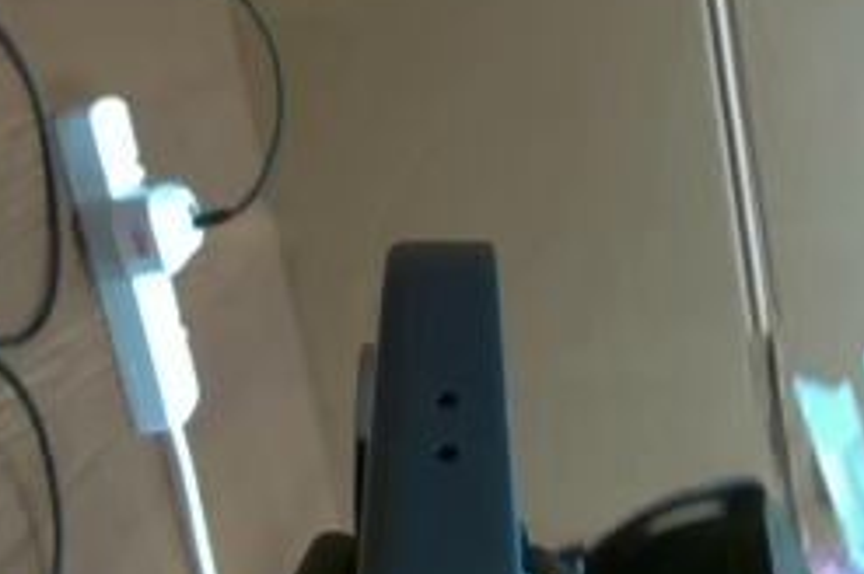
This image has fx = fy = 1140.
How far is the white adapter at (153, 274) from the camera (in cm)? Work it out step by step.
True size ≈ 20.5 cm
Edge pixels: (106, 98), (191, 413)
Size in the image = √((191 − 106)² + (413 − 98)²) = 326 px
Depth = focal length × true size ÷ size in the image = 1140 × 20.5 ÷ 326 = 71.7 cm
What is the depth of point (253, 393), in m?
0.930
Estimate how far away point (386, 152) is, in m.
1.051
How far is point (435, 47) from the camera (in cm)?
102.9
